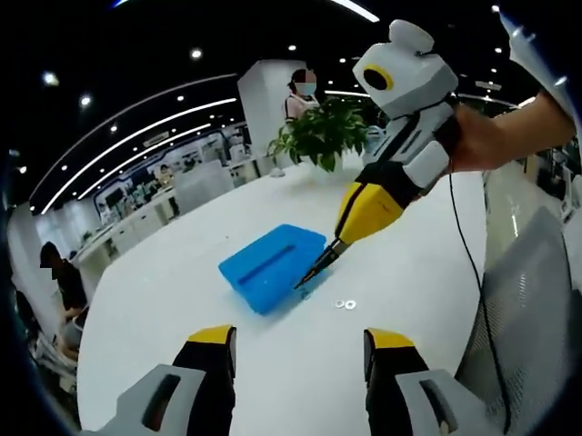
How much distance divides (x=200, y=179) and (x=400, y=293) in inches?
62.61

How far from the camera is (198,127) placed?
4.115 meters

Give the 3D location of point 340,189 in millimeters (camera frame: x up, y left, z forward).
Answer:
(163, -142, 659)

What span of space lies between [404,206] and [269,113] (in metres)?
3.275

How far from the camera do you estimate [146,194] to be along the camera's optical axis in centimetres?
367.8

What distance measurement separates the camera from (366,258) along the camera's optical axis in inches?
13.08

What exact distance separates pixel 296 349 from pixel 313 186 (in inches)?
25.13

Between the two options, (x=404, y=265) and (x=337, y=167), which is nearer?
(x=404, y=265)

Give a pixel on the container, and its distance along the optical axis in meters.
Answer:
[270, 261], 0.385 meters

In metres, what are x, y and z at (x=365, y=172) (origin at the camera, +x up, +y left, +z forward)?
(0.052, -0.053, 0.145)

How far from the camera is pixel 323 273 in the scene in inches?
12.91

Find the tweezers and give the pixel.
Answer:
(313, 271)

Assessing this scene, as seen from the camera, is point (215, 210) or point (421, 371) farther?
point (215, 210)

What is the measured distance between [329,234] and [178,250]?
1.631ft

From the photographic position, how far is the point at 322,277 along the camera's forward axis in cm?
32.0

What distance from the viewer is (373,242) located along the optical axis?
366 millimetres

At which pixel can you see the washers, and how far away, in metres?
(345, 303), 0.262 metres

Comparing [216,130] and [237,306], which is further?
[216,130]

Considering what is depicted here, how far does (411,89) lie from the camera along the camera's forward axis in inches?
3.57

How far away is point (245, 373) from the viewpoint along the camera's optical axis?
0.633 feet
